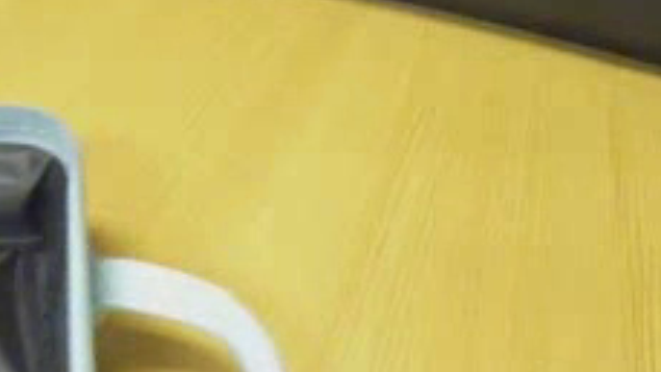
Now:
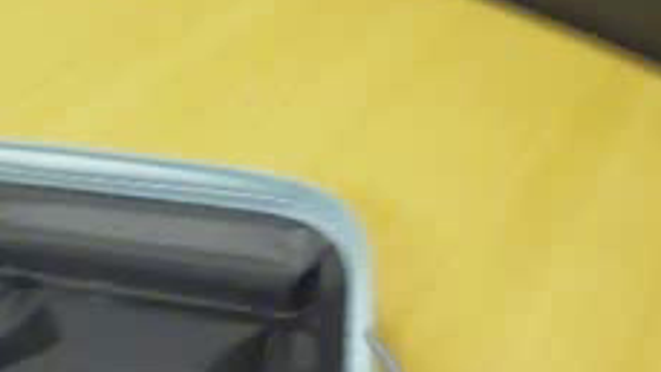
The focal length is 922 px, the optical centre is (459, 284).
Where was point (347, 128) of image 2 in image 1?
[75, 90]
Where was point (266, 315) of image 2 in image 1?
[9, 242]
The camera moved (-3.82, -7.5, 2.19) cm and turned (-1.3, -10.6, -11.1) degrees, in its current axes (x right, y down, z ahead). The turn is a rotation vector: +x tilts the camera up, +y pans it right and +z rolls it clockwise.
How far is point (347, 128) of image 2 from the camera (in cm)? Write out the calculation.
Match in image 1: (75, 90)
Lens distortion: too large to triangulate
Depth ≈ 50.9 cm
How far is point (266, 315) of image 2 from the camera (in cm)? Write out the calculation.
Match in image 1: (9, 242)
Lens distortion: too large to triangulate
Depth ≈ 37.6 cm
